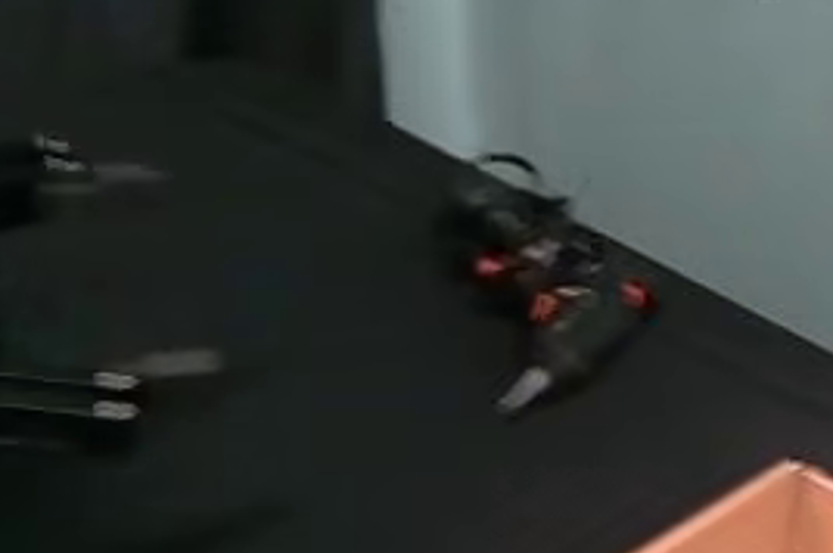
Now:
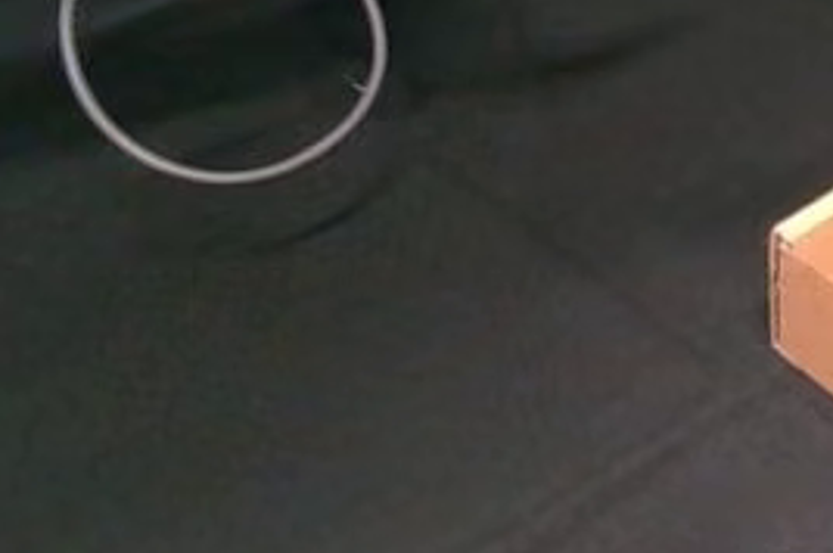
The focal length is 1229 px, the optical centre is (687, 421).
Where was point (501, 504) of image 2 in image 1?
out of view
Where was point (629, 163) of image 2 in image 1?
out of view
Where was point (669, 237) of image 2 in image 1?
out of view
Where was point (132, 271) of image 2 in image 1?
out of view
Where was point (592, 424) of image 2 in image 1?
out of view
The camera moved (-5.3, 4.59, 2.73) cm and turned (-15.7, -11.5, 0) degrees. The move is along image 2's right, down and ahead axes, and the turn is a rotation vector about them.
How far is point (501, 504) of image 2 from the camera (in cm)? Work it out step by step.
In image 1: out of view, so can't triangulate
Depth: about 29.2 cm
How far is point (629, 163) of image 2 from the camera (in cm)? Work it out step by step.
In image 1: out of view, so can't triangulate
Depth: about 37.3 cm
